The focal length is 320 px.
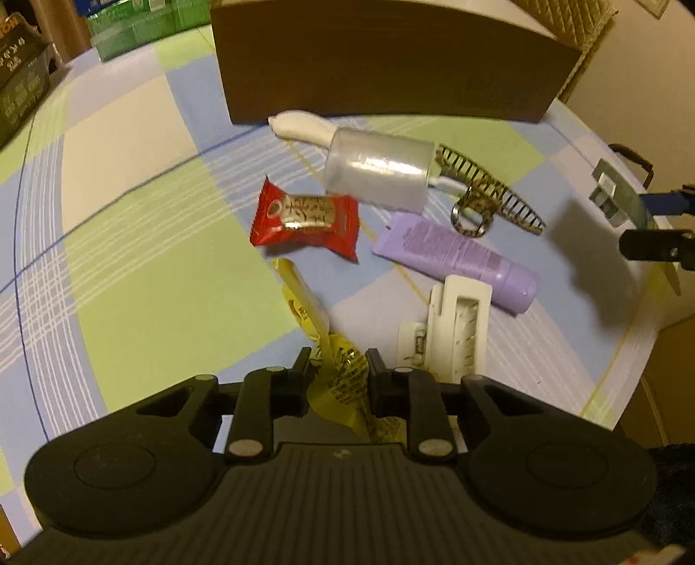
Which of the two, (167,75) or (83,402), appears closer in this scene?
(83,402)

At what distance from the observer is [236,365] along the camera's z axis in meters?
0.18

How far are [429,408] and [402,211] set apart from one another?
0.574ft

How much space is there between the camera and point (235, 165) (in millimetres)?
243

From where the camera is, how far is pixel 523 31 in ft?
0.61

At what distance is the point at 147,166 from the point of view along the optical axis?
0.778 ft

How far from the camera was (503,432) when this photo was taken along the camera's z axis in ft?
0.20

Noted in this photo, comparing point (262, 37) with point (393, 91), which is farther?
point (393, 91)

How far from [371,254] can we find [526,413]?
158 millimetres

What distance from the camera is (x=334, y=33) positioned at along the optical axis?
0.19 m

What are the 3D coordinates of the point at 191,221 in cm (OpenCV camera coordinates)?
(-11.1, -4.1, 21.9)

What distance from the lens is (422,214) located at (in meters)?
0.23

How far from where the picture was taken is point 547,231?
237mm

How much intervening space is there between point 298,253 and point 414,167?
0.10 meters

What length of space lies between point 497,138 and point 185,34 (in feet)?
1.50

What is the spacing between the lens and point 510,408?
0.252ft

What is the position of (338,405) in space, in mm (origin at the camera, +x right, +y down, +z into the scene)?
(-2, 59, 143)

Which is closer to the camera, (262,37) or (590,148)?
(262,37)

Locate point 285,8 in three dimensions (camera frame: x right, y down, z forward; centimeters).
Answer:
(-3.8, -18.4, 16.2)

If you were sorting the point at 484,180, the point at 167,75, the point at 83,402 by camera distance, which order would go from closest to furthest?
1. the point at 83,402
2. the point at 484,180
3. the point at 167,75

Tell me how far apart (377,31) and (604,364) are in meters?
0.31

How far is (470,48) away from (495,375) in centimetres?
25.8

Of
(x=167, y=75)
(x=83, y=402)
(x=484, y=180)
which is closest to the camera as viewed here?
(x=83, y=402)
